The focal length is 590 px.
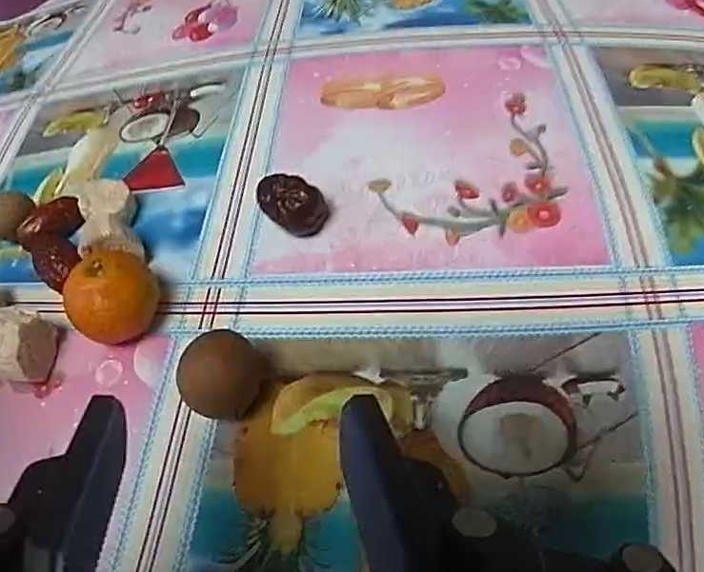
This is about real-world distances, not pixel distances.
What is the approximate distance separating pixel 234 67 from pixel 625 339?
0.212 metres

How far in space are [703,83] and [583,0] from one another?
8.4 cm

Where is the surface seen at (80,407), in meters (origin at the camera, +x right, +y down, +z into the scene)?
(-0.085, 0.040, 0.169)

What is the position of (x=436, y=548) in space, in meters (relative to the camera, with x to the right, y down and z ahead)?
(0.013, 0.036, 0.076)

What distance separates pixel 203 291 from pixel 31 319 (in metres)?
0.059

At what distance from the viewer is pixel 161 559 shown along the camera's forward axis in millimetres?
138

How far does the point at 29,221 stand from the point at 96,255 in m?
0.059

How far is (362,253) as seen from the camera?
0.192 meters

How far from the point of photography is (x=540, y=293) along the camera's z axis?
0.174m

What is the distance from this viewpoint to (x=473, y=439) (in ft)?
0.494

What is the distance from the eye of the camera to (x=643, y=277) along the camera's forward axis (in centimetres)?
17.2

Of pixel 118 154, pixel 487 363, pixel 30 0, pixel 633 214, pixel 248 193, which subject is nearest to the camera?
pixel 487 363

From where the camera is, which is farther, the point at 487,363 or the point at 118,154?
the point at 118,154

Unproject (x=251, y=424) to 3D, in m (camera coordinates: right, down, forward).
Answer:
(-0.028, 0.039, 0.161)

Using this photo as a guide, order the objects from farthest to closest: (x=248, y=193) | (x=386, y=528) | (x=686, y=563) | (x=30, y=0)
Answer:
(x=30, y=0) → (x=248, y=193) → (x=686, y=563) → (x=386, y=528)

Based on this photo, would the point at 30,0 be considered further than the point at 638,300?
Yes

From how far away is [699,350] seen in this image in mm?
154

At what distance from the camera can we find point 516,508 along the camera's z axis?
5.41 inches

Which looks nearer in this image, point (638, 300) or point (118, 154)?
point (638, 300)

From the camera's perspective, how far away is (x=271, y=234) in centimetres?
20.2

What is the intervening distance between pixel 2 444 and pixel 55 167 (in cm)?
14.0

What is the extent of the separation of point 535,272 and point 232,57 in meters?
0.186

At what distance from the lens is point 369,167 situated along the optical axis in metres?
0.214
